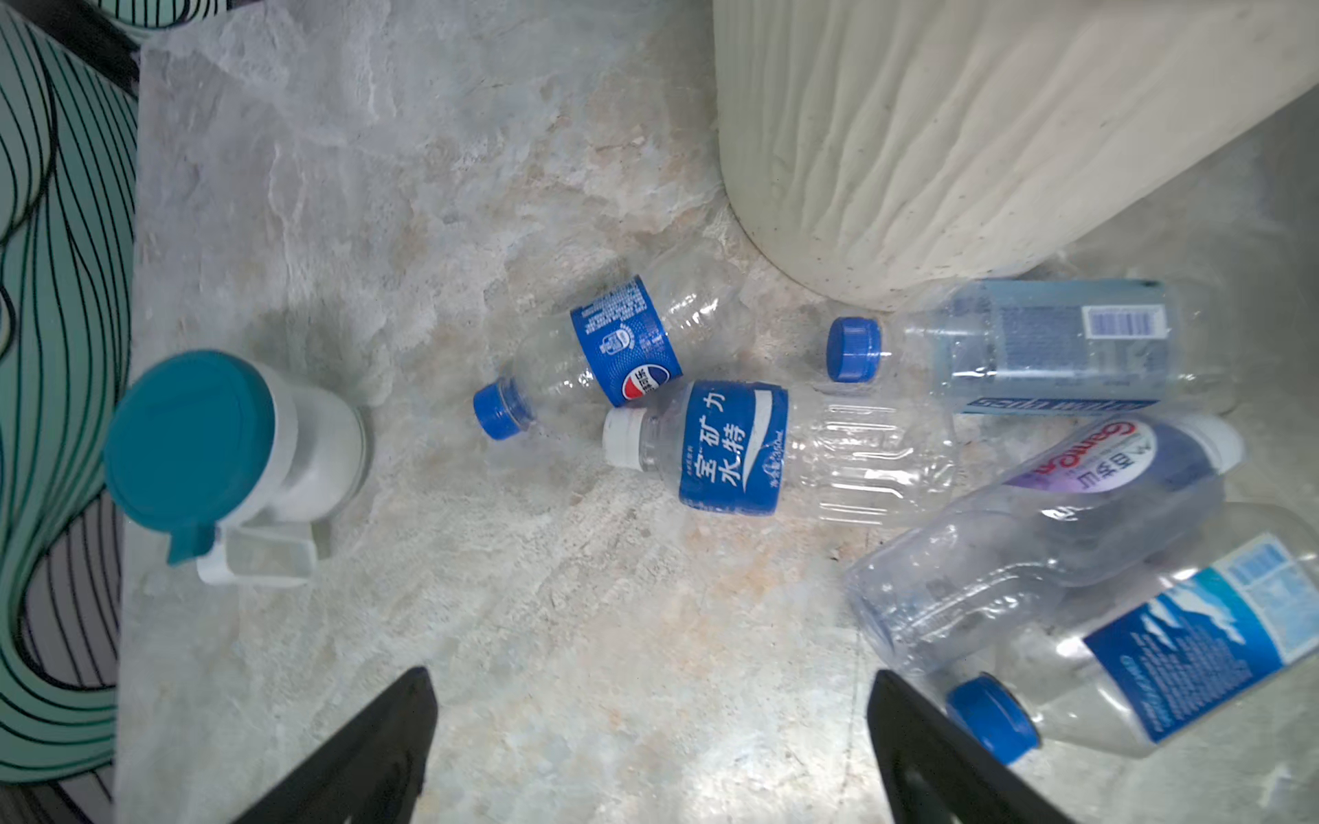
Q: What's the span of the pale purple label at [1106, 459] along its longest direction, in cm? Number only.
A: 5.5
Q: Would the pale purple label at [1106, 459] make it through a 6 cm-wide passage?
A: Yes.
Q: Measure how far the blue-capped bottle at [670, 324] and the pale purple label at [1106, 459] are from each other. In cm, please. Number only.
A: 20.3
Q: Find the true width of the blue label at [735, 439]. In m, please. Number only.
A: 0.045
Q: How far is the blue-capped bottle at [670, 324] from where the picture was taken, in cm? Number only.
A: 23.3
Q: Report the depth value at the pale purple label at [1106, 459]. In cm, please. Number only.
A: 20.3
